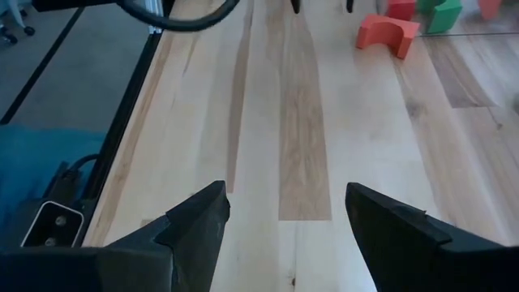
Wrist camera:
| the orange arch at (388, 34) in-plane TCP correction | 139 millimeters right and 71 millimeters up. |
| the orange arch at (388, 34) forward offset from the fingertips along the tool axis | 250 millimeters. |
